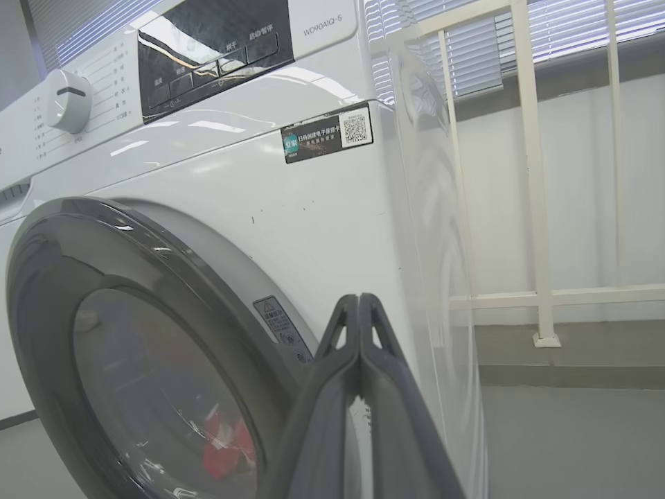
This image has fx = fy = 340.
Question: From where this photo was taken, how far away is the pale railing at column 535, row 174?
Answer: 884 millimeters

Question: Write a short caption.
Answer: A robot gripper in front of a white front-loading washing machine.

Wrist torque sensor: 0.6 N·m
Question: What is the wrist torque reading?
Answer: 0.6 N·m

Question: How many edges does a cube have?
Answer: 12 edges

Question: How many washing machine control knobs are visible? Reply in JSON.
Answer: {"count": 1}

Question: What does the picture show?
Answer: A dark two-fingered gripper points toward a white washer with a round dark-rimmed door and something red inside, next to a pale railing and window blinds.

